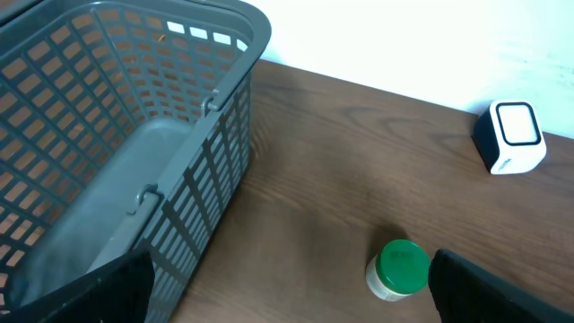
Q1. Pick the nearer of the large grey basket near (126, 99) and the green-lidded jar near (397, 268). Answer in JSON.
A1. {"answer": "green-lidded jar"}

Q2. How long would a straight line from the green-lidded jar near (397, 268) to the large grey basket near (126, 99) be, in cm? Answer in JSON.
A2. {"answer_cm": 50.1}

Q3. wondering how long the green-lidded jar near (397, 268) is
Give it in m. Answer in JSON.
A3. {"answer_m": 0.092}

